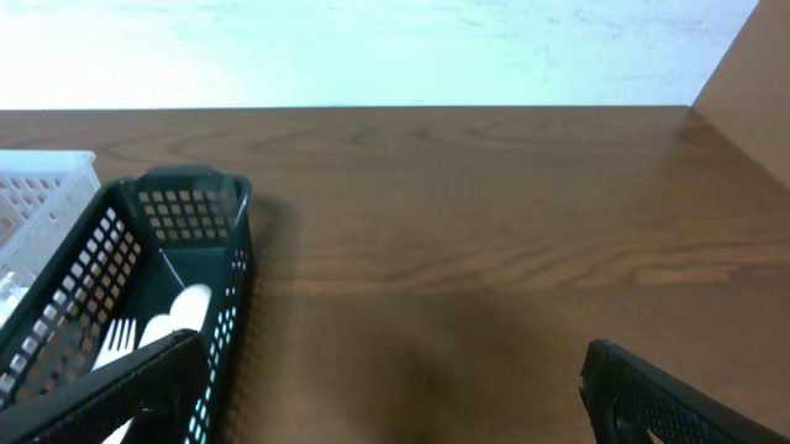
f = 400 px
Compared with the jaws, the black basket at x=157, y=239 is off to the left.
Measured left/right from the fingertips, the white fork at x=119, y=343 sits 222 millimetres to the left.
